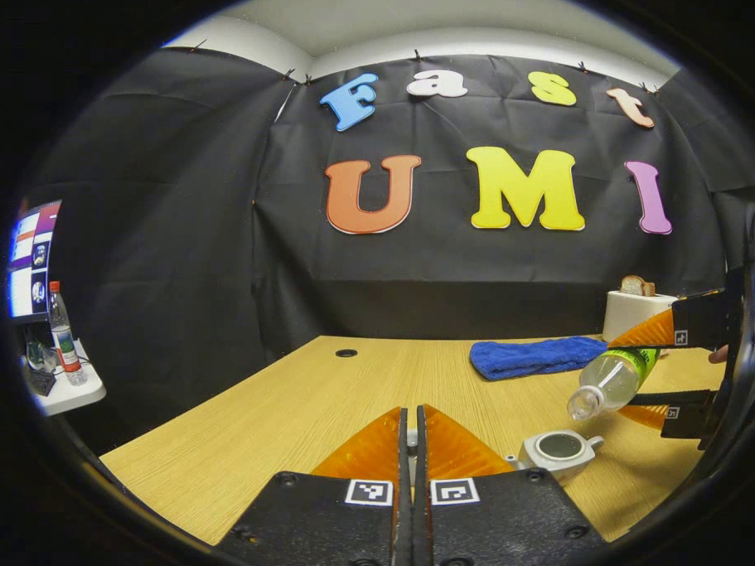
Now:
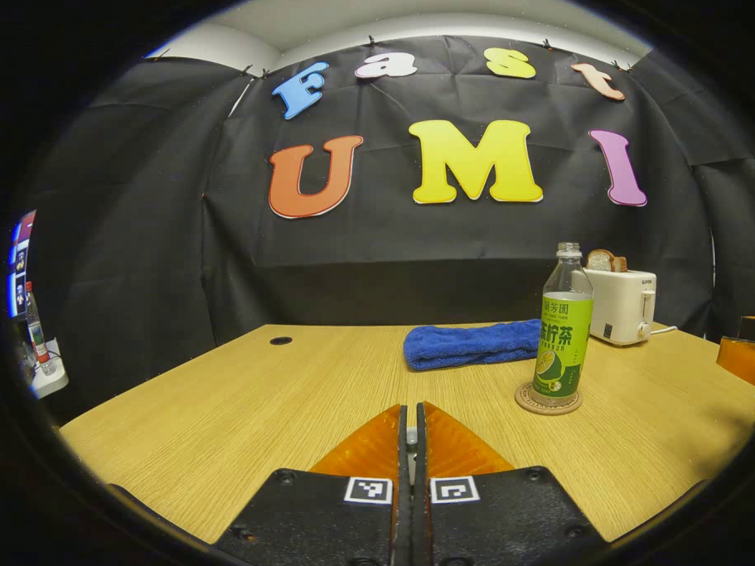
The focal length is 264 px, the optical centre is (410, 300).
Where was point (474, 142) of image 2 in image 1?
[526, 171]
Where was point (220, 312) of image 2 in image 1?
[270, 322]
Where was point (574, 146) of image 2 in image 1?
[612, 176]
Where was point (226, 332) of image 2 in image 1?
[276, 342]
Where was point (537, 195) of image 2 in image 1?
[580, 225]
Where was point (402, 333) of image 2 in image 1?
[464, 347]
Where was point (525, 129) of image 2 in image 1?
[571, 160]
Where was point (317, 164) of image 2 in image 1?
[375, 181]
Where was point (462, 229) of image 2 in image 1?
[515, 254]
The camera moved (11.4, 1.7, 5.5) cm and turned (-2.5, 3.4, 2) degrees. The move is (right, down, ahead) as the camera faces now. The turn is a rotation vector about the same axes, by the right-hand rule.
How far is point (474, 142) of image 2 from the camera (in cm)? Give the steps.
Same point in image 1: (526, 171)
Lens distortion: too large to triangulate
Estimated depth ≈ 59.4 cm
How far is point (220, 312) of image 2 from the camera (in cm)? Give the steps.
Same point in image 1: (270, 322)
Lens distortion: too large to triangulate
Estimated depth ≈ 73.1 cm
